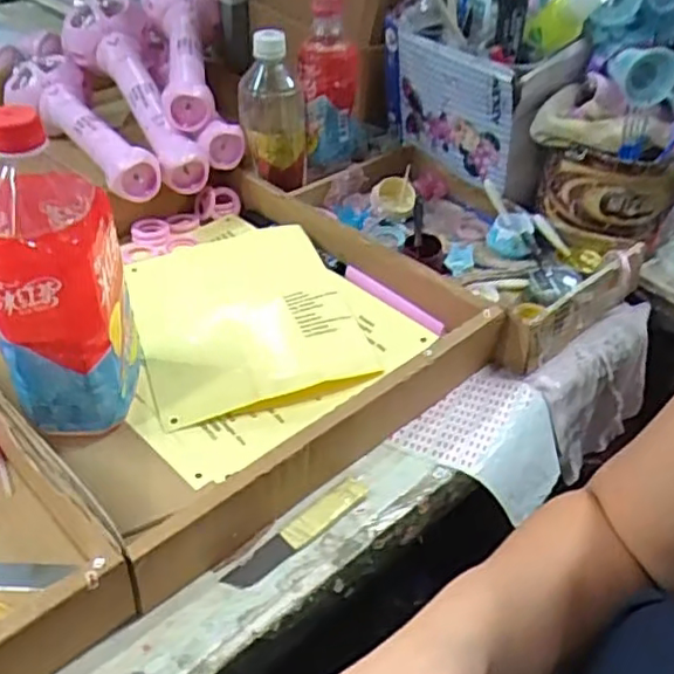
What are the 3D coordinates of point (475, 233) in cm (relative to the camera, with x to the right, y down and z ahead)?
(14.9, -11.1, 76.2)

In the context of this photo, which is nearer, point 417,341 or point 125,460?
point 125,460

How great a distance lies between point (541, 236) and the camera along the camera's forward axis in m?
0.744

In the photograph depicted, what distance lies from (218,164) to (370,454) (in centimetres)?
37.2

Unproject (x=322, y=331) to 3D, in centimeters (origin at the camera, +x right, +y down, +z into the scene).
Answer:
(-1.2, -0.4, 58.7)

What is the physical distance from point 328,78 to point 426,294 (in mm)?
271

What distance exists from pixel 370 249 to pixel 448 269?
0.086m

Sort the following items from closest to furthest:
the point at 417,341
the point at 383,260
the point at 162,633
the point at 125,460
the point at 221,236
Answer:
the point at 162,633
the point at 125,460
the point at 417,341
the point at 383,260
the point at 221,236

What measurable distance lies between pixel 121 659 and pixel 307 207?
0.453 metres

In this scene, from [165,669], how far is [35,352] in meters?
0.207

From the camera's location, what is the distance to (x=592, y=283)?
61.8 cm

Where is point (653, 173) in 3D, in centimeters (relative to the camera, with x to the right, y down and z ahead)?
(29.4, -15.2, 66.2)

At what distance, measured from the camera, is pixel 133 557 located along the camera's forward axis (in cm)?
37.2

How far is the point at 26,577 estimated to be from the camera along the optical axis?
40.7 centimetres

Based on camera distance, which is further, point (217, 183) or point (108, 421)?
point (217, 183)

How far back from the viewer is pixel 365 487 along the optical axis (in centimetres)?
48.4

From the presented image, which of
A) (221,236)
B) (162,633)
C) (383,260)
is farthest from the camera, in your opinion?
(221,236)

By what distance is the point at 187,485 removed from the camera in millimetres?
474

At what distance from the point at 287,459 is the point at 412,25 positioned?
0.539 metres

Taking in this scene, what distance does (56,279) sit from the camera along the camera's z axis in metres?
0.406

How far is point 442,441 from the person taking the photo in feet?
1.726

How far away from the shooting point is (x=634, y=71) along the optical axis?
646 mm

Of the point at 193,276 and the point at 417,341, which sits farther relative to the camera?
the point at 193,276
